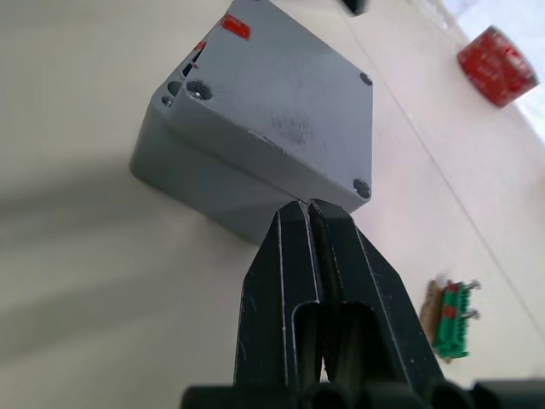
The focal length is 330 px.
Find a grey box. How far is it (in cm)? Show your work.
Location: (256, 127)
Endpoints: (176, 69), (359, 206)
Apparent size = √((359 − 176)² + (206 − 69)²) = 229 px
Real size ≈ 7.7 cm
Distance from the camera = focal length × real size / apparent size = 330 × 7.7 / 229 = 11.1 cm
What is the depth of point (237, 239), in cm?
14.3
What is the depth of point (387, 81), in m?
0.324
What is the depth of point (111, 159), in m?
0.128
